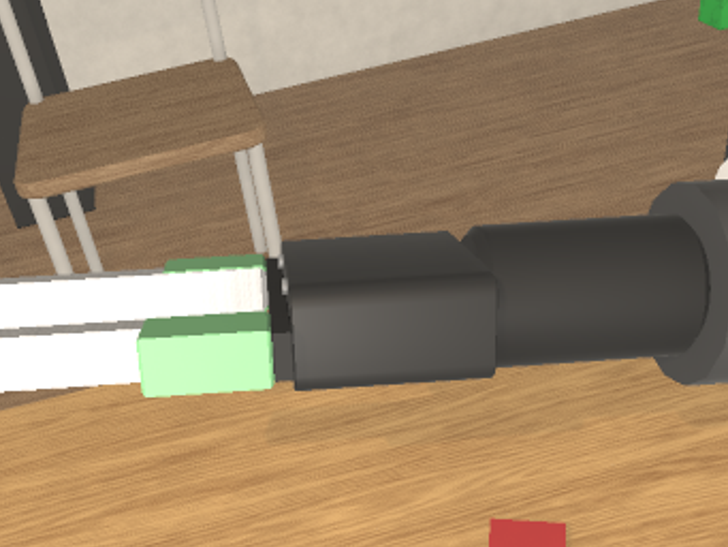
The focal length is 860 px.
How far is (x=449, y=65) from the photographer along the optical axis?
113.09 inches

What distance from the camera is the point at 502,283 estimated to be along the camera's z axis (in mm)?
271

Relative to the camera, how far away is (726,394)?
623 millimetres

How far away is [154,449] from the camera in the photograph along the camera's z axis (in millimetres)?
635

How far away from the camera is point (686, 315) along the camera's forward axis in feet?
0.914

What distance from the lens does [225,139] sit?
146.5cm

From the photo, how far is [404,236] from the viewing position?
0.312 metres

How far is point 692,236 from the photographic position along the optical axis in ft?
0.929
